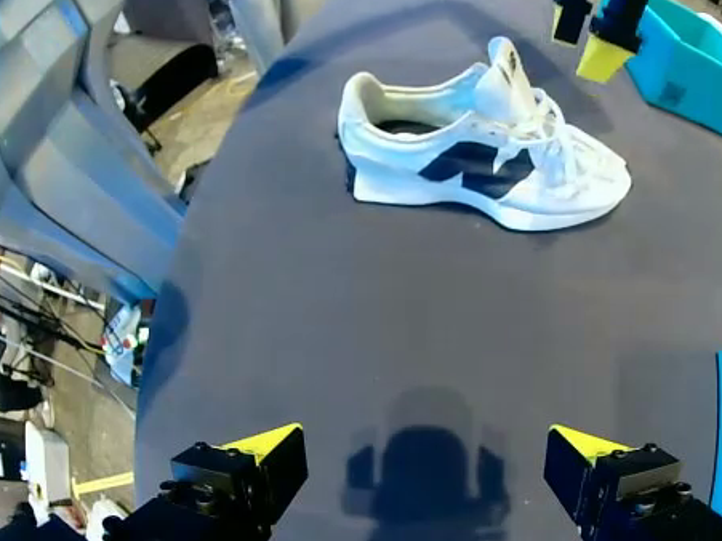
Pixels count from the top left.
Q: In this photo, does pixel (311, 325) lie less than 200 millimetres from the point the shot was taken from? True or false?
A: False.
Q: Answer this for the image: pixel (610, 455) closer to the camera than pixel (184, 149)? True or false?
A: True.
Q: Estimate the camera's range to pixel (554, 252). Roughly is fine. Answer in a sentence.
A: In camera coordinates, pixel (554, 252) has a depth of 282 millimetres.
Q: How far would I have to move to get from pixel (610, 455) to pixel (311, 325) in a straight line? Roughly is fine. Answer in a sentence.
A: The straight-line distance between pixel (610, 455) and pixel (311, 325) is 265 millimetres.
